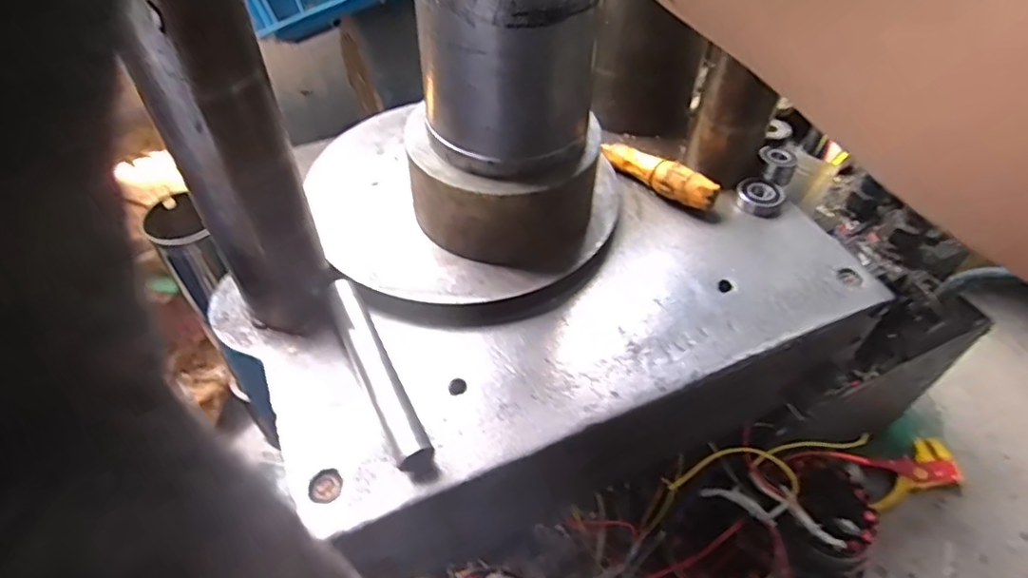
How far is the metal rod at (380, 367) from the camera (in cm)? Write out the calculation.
Edge pixels: (334, 281), (422, 472)
True span ~ 14.0 cm
Span in the image = sqrt((422 - 334)**2 + (472 - 281)**2) = 210 px
Focal length ~ 590 px
Distance from the camera = focal length * true span / span in the image = 590 * 14.0 / 210 = 39.3 cm
